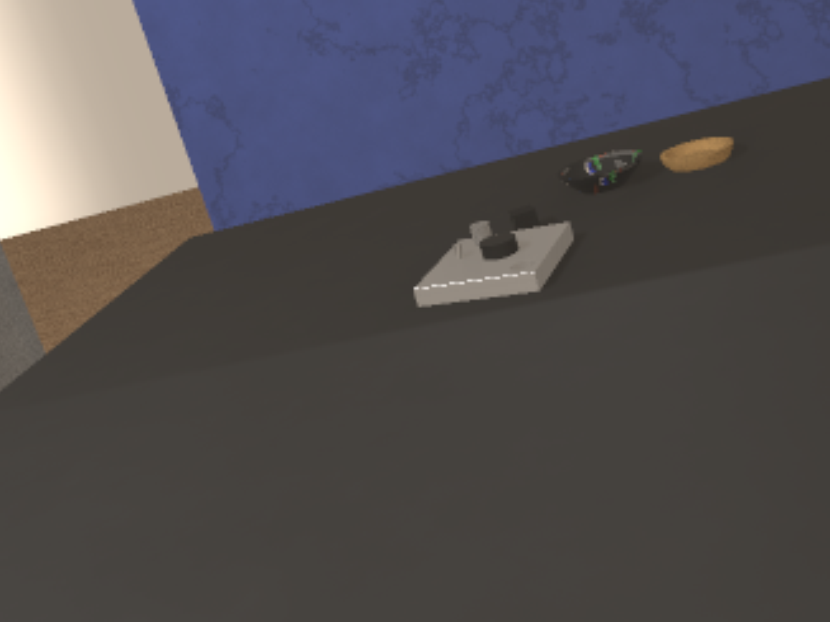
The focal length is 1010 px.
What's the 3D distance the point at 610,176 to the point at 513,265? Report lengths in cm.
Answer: 19.9
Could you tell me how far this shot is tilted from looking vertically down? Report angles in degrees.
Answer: 71
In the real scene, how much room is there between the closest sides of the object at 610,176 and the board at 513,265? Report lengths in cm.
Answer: 10.4
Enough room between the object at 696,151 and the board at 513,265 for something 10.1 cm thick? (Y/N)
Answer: Y
